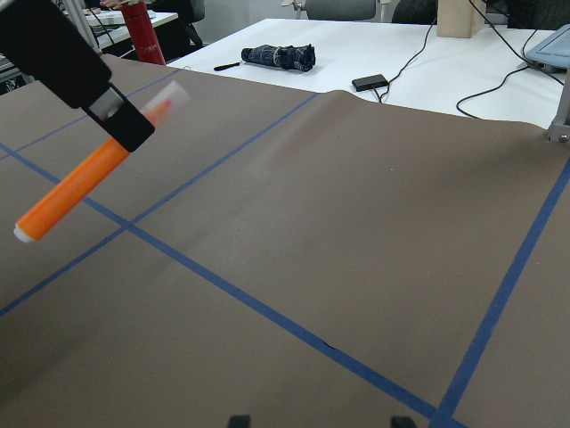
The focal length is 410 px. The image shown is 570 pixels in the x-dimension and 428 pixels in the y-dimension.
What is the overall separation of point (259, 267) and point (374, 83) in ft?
2.214

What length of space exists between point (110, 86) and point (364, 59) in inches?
38.90

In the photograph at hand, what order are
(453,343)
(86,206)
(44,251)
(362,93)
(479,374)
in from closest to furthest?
1. (479,374)
2. (453,343)
3. (44,251)
4. (86,206)
5. (362,93)

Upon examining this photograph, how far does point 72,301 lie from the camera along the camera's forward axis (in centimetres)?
42.6

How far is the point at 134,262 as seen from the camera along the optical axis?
45.6 cm

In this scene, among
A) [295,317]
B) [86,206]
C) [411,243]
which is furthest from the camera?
[86,206]

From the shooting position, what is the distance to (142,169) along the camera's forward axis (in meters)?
0.617

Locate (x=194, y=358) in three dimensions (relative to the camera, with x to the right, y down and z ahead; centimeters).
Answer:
(-7.7, 12.4, 34.8)

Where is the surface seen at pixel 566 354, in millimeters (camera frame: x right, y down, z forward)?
(204, 103, 296)

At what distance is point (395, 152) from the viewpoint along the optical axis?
0.537 metres

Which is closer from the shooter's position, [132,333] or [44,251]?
[132,333]

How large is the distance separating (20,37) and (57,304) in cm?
32.4

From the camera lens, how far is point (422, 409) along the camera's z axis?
0.284 meters

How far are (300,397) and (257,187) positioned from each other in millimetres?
284

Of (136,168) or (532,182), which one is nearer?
(532,182)

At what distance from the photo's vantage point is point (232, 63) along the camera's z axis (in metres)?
1.236

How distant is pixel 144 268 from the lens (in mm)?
446

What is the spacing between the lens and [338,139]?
1.923ft

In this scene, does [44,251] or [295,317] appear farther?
[44,251]

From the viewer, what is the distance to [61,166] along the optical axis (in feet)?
2.216

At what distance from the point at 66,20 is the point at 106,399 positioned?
28.3 cm

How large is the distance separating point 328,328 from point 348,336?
0.062 feet

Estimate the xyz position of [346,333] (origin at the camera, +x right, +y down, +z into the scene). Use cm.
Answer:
(5.1, 10.1, 34.1)
